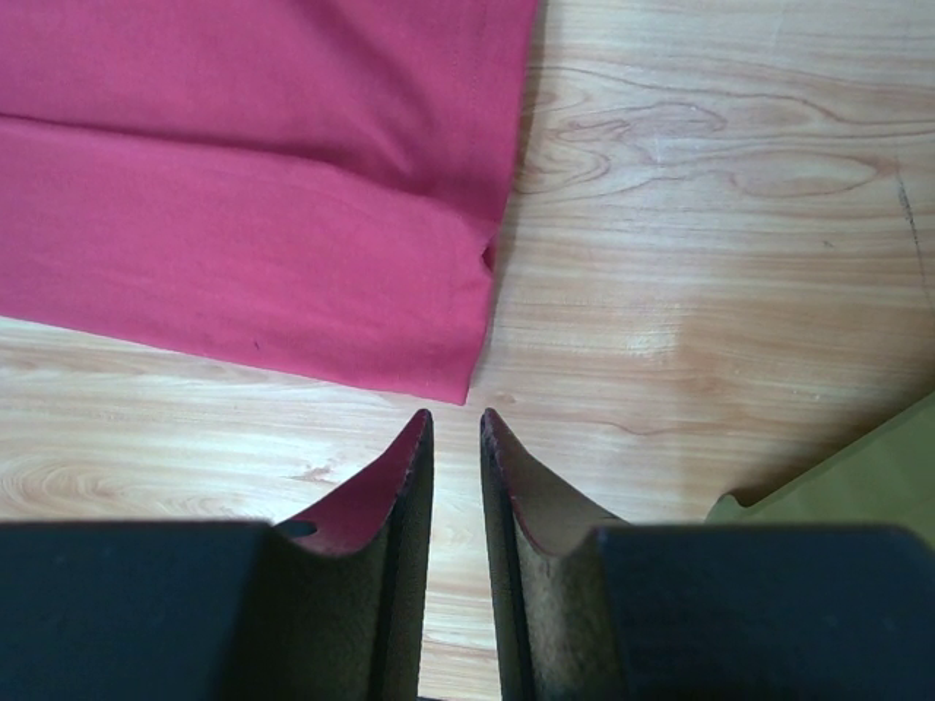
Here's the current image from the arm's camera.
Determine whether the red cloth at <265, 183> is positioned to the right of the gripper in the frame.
Nope.
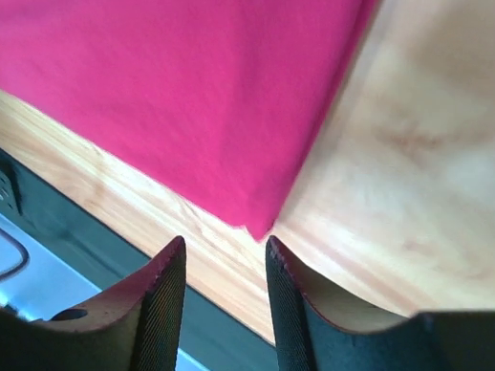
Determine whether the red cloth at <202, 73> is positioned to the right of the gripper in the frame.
Nope.
